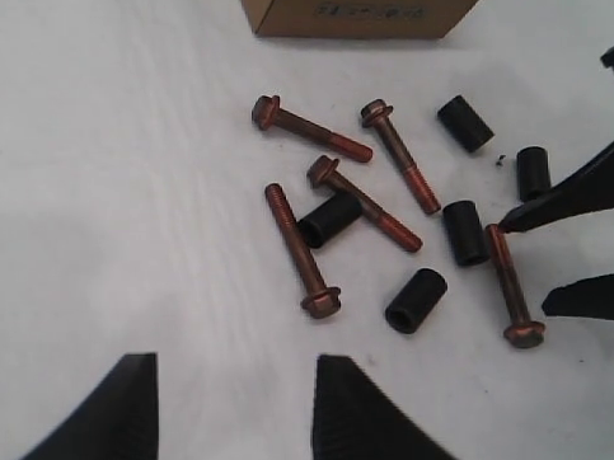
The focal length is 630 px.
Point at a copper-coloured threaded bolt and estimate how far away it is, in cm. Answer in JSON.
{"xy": [376, 113], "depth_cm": 37.6}
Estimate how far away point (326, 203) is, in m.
0.333
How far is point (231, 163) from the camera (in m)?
0.351
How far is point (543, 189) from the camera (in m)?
0.391
